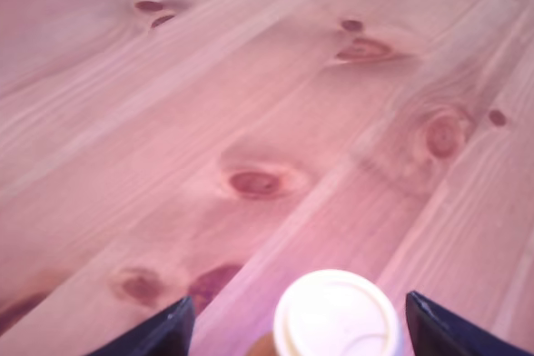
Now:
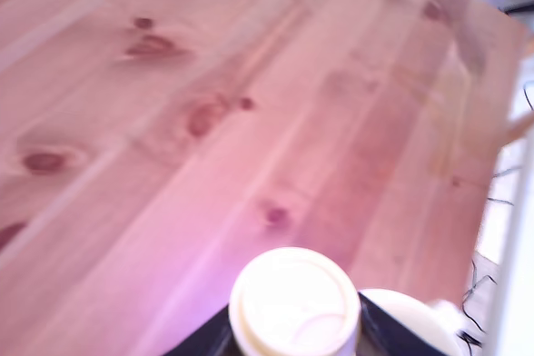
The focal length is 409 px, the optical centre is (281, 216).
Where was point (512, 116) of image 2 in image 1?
out of view
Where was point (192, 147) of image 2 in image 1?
[440, 172]
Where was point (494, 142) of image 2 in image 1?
out of view
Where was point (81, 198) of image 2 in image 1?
[306, 235]
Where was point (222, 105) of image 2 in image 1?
[466, 120]
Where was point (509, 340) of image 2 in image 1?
out of view
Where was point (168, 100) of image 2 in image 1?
[396, 111]
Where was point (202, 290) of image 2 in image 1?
out of view
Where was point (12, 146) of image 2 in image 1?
[216, 162]
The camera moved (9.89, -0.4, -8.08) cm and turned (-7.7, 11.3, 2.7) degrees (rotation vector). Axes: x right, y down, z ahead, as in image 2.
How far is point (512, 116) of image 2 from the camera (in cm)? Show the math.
Match in image 1: out of view, so can't triangulate
Depth ~ 41.3 cm
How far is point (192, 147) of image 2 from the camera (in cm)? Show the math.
Match in image 1: (440, 172)
Lens distortion: small
With the camera's turn undone = (440, 172) rotated by (7.7, -11.3, -2.7) degrees = (352, 114)
Disparity in x = 352 - 192 = 160 px
Pixels from centre = 352 - 281 = 71 px
Depth = (focal length * move right - pixels from centre * move ahead) / disparity = (409 * 9.89 - 71 * (-8.08)) / 160 = (4045.01 - (-573.68)) / 160 = 4618.69 / 160 = 28.9 cm
